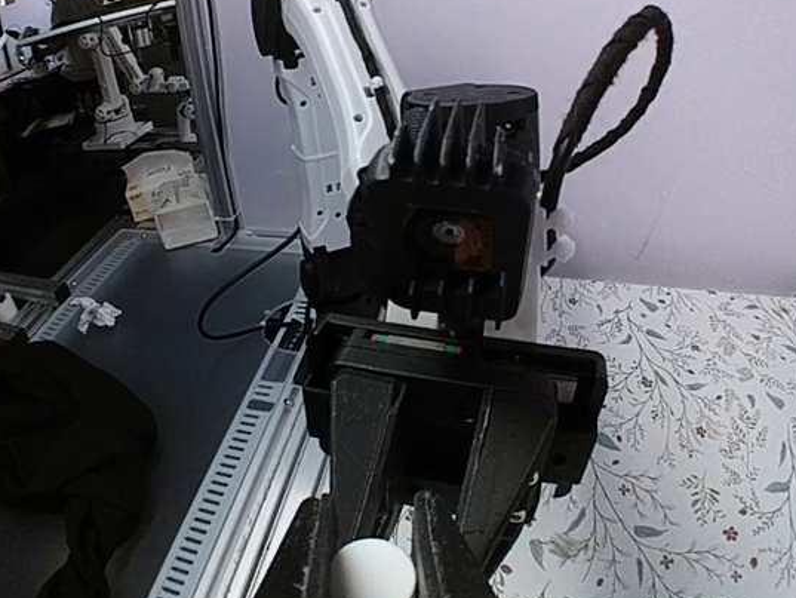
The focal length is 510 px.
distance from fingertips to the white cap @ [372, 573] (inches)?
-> 0.8 in
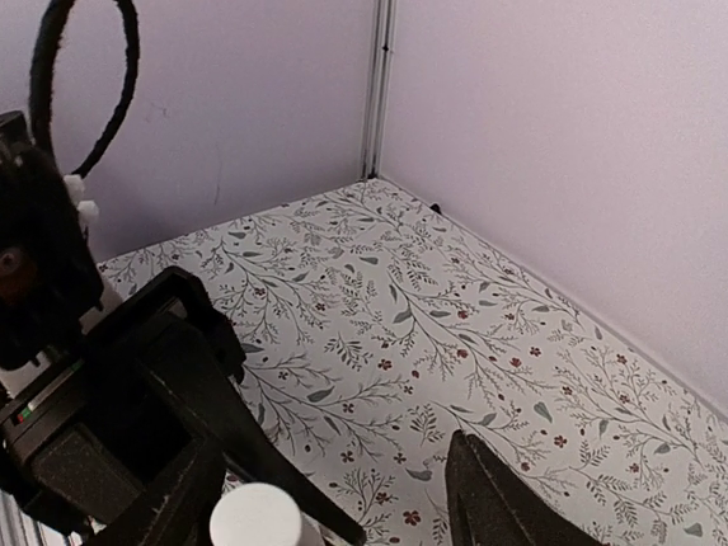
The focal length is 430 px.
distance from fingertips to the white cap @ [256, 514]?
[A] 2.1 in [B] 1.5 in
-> [B]
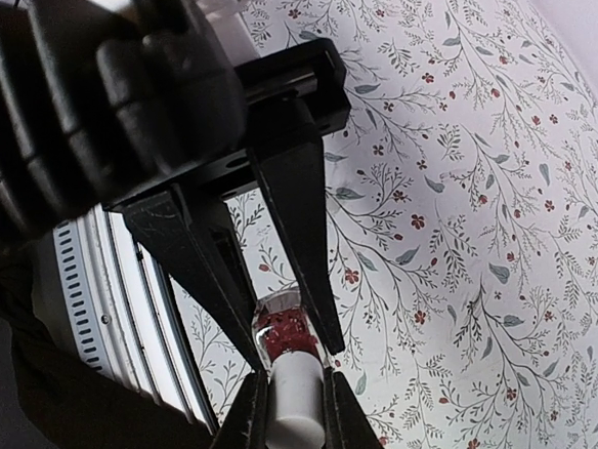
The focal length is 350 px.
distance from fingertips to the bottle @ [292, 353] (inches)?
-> 0.4 in
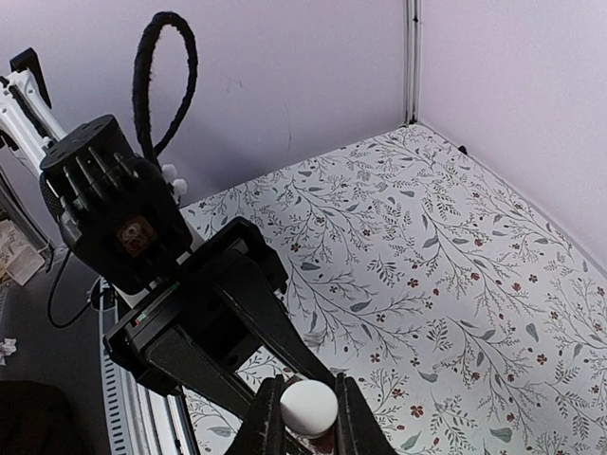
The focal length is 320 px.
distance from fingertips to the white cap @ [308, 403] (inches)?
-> 0.7 in
